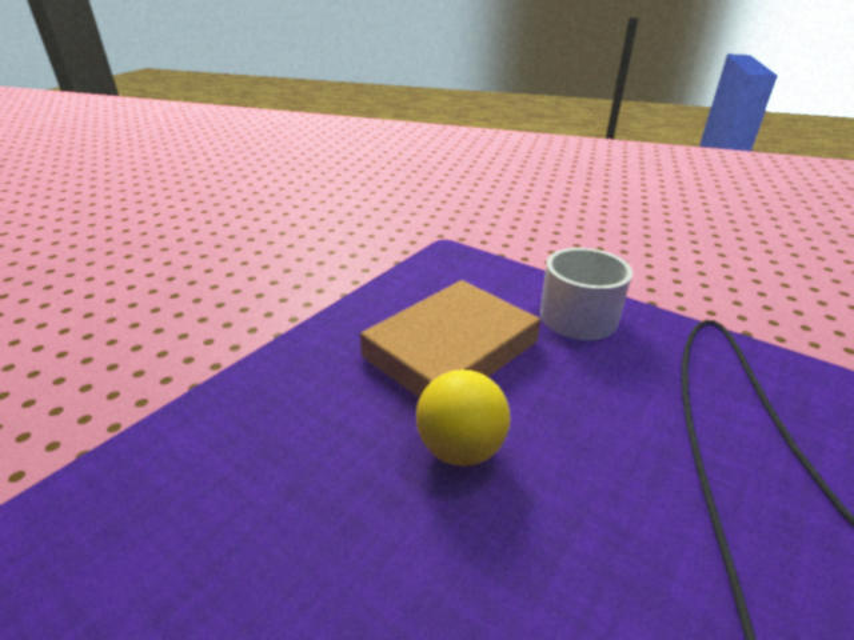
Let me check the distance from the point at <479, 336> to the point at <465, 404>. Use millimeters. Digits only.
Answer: 75
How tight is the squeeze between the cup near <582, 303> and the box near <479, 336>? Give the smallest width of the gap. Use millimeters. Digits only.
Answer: 16
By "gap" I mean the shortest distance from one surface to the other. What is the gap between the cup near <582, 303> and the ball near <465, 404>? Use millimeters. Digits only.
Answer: 87
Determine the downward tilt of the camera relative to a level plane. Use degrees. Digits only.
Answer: 35
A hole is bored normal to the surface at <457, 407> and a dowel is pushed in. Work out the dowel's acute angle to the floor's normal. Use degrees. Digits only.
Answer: 35
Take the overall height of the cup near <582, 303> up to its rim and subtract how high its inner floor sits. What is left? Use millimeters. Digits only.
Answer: 31
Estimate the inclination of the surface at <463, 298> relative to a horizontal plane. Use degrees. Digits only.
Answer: 0
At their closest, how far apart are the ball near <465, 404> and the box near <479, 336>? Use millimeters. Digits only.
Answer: 5
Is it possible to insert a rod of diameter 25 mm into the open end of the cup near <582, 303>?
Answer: Yep
